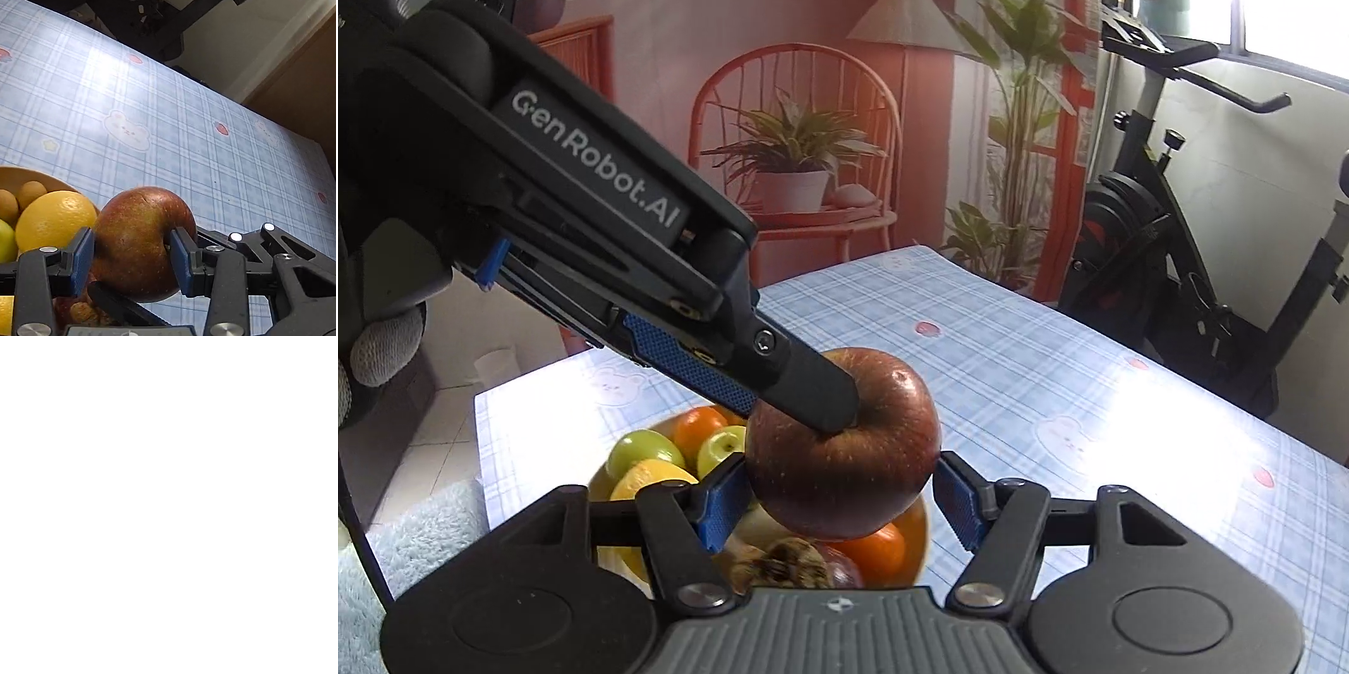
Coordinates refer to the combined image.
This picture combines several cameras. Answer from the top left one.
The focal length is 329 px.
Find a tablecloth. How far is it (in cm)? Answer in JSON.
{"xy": [50, 88], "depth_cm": 38.2}
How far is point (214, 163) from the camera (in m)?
0.451
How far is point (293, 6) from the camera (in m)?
1.042
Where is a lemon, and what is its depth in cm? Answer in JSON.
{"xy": [54, 220], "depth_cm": 21.2}
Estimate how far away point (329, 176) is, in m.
0.634
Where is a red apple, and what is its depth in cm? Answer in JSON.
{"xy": [137, 233], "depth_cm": 15.3}
